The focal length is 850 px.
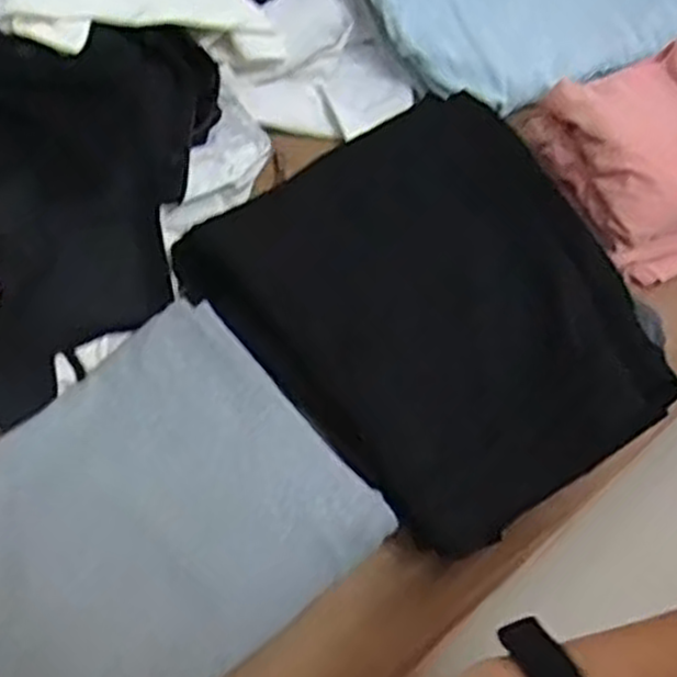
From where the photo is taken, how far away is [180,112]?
0.700 m

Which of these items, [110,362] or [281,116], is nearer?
[110,362]

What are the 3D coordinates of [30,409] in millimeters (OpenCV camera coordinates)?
(-223, 52, 611)

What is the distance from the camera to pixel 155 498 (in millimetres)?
506

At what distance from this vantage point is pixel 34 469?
21.08 inches

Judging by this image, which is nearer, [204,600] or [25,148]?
[204,600]

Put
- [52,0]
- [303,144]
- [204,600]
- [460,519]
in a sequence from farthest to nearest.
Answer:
[303,144] → [52,0] → [460,519] → [204,600]

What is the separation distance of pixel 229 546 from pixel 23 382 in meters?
0.221

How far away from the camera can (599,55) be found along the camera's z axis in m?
0.764

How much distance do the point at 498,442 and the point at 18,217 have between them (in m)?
0.377

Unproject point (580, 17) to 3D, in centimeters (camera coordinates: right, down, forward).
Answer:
(22.0, -29.2, 77.1)

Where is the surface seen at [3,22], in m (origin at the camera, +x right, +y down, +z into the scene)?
(-0.266, -0.251, 0.662)

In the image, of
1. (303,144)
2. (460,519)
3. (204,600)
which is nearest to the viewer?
(204,600)

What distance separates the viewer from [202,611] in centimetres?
49.3

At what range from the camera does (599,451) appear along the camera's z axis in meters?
0.548

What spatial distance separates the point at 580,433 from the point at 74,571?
1.051ft

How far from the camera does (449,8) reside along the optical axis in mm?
757

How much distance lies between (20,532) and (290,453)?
0.549 feet

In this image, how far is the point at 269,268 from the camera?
1.941 ft

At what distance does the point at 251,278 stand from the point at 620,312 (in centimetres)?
25.5

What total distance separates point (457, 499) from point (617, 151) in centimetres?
28.9

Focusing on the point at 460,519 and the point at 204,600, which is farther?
the point at 460,519

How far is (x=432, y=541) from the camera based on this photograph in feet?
1.776
